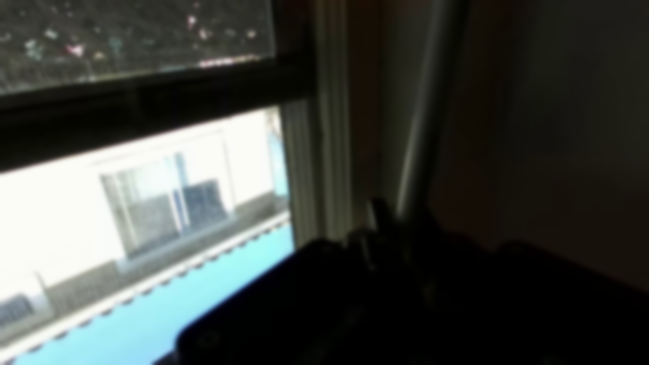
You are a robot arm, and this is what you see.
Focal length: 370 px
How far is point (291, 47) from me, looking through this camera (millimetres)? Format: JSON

{"value_mm": 280}

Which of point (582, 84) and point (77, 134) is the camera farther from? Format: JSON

{"value": "point (582, 84)"}

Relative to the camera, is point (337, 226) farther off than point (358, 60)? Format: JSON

{"value": true}

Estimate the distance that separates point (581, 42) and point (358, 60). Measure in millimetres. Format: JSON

{"value_mm": 159}

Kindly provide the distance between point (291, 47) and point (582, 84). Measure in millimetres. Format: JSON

{"value_mm": 214}

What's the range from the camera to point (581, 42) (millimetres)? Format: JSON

{"value_mm": 264}

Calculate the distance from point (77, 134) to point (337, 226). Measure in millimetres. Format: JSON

{"value_mm": 193}

